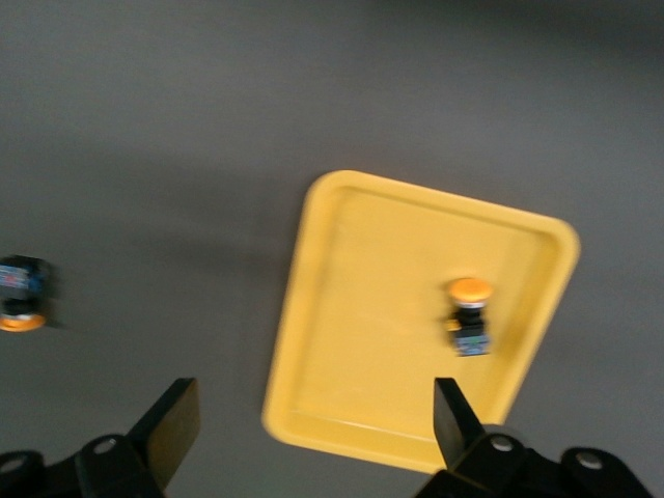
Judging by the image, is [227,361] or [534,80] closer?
[534,80]

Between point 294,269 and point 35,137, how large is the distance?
11.56 inches

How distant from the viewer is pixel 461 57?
0.359 meters

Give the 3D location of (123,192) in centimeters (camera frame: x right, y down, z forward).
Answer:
(-22.0, -6.1, 41.6)

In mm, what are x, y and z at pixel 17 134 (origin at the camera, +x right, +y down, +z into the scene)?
(-322, -118, 402)

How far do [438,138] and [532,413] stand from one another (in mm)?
348

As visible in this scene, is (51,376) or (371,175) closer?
(371,175)

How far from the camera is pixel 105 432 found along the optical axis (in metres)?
0.522

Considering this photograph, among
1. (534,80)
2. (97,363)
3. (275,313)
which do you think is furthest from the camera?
(97,363)

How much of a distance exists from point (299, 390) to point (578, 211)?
0.364m

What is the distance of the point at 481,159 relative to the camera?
0.386 metres

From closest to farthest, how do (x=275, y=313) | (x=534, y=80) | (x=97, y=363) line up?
(x=534, y=80)
(x=275, y=313)
(x=97, y=363)

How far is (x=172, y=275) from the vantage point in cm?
44.4

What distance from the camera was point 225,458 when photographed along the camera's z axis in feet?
1.726

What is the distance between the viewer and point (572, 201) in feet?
1.298

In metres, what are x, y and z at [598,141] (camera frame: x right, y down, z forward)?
(0.249, -0.103, 0.376)

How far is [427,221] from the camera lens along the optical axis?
40.8cm

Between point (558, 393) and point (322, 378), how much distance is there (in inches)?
10.99

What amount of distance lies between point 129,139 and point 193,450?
1.299 ft

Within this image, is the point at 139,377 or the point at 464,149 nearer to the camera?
the point at 464,149

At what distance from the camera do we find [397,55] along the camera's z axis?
362 millimetres

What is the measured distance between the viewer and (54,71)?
382 mm

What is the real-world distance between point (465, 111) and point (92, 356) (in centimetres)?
50.3
